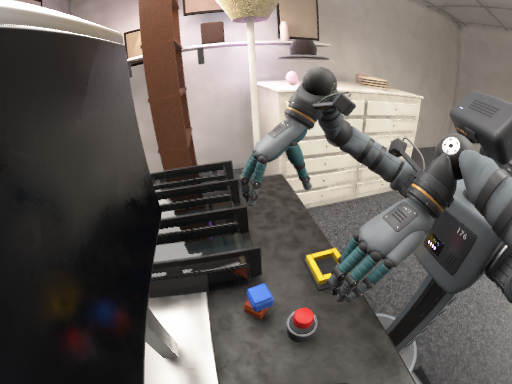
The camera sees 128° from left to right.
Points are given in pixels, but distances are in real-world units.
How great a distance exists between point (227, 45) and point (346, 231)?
2099 mm

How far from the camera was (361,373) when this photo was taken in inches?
14.84

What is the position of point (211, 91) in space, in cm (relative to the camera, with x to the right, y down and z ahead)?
(-51.9, -117.3, 247.2)

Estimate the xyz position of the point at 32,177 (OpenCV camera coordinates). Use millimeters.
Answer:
(-183, -12, 124)

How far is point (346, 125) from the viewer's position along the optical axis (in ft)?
1.855

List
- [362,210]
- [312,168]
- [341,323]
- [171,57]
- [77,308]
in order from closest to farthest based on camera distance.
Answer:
[77,308], [341,323], [171,57], [312,168], [362,210]

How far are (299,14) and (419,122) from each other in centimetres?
291.4

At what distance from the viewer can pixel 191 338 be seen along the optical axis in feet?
1.572

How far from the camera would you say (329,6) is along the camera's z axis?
7.023ft

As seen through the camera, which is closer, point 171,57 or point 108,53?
point 108,53

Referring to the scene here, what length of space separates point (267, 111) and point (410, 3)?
3.261m

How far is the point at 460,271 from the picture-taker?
13.58 inches

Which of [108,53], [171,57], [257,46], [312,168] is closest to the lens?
[108,53]

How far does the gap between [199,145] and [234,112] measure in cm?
59.8

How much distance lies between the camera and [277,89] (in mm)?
1557

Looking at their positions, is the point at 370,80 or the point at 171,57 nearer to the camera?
the point at 171,57

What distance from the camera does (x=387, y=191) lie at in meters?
2.369

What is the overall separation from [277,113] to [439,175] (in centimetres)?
159.5

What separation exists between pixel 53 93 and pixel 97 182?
0.421ft

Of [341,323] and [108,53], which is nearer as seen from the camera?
[108,53]

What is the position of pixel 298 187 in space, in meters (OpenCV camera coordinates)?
(0.380, -0.040, 2.027)

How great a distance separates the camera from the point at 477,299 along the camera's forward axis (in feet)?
3.335

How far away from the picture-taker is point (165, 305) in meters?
0.562
